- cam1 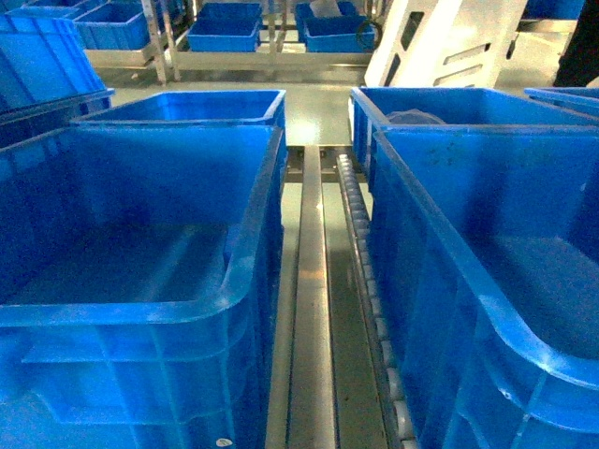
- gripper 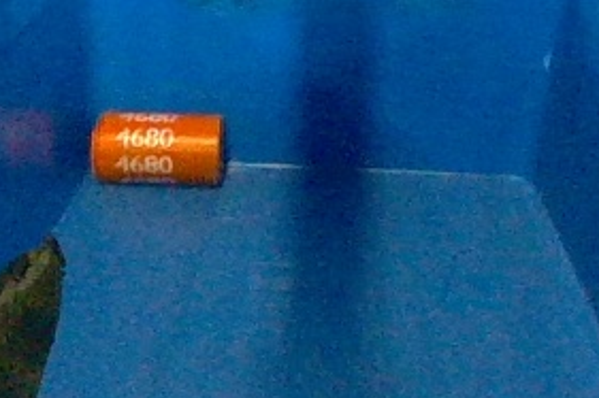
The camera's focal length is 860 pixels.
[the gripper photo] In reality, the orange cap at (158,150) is 0.043 m wide.
